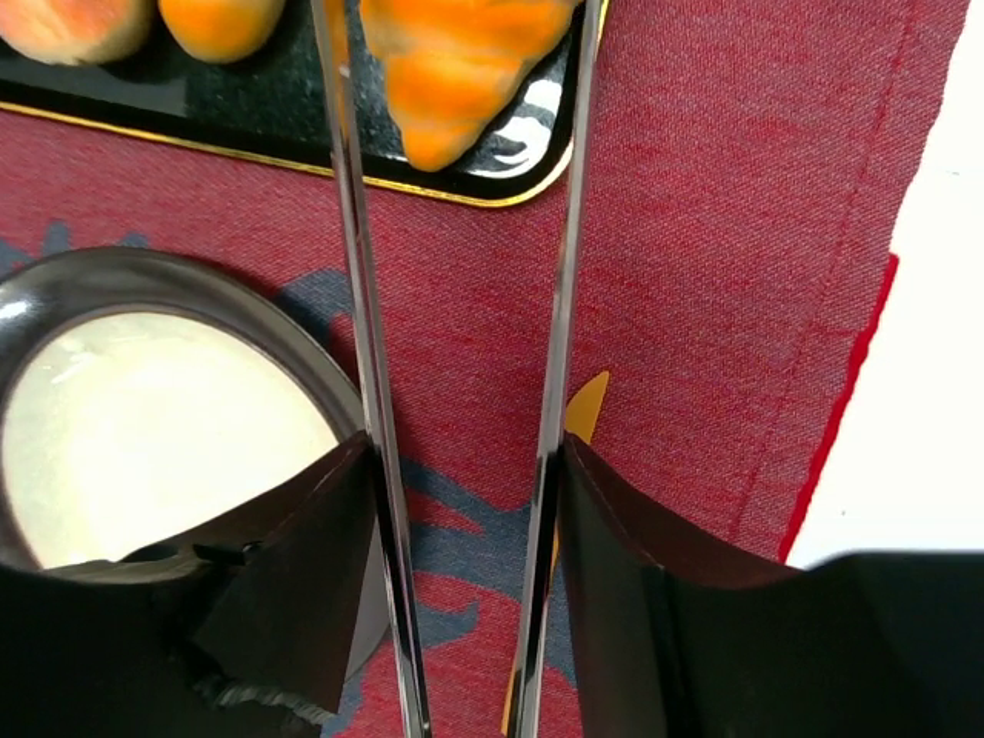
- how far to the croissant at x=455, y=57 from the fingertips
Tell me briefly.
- 12.4 cm away.
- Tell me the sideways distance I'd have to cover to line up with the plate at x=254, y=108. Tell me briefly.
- Around 8.6 cm left.
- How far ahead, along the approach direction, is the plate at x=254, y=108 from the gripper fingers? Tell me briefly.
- Something like 14.3 cm.
